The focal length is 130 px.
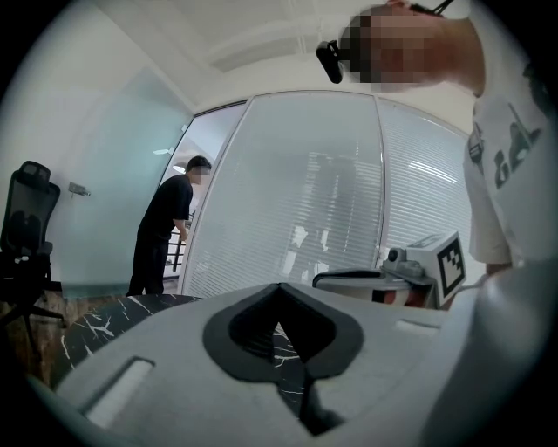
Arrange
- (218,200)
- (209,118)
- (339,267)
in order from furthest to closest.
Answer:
1. (209,118)
2. (218,200)
3. (339,267)

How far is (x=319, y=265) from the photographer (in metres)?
0.598

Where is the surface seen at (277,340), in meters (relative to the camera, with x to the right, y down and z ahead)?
(-0.007, 0.484, 0.433)

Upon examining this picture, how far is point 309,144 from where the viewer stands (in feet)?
2.381

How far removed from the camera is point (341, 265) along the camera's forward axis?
1.875 feet

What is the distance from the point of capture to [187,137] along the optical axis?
1486mm

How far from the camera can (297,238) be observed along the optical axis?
2.128 feet

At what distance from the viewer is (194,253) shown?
0.795 m

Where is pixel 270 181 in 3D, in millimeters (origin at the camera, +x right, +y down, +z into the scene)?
(-51, -237, 745)

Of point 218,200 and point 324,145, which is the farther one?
point 218,200

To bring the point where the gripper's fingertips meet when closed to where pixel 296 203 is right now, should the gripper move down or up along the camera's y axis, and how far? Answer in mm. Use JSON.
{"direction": "up", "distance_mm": 148}

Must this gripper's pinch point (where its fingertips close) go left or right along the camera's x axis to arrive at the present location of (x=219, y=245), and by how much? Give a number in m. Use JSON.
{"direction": "left", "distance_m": 0.375}

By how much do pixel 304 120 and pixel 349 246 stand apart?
0.859 metres

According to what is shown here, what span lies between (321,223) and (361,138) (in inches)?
23.60

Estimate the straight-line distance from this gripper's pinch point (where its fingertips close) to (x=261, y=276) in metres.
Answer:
0.607

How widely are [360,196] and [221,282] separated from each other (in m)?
0.913

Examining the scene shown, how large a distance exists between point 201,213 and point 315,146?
85.4cm

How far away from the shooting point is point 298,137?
0.755m

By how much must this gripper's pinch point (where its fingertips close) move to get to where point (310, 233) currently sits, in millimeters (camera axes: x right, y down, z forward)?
(146, 4, 527)

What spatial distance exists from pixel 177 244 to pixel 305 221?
200.8cm

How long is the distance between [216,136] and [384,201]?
1.948 metres

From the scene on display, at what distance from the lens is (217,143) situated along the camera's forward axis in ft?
5.239

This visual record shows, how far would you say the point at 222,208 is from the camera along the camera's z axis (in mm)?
798

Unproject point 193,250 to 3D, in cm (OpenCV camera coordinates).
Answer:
(-59.2, 19.4, 80.1)

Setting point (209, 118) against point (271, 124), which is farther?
point (209, 118)

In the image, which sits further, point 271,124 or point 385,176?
point 271,124

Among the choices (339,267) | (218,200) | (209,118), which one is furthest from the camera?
(209,118)
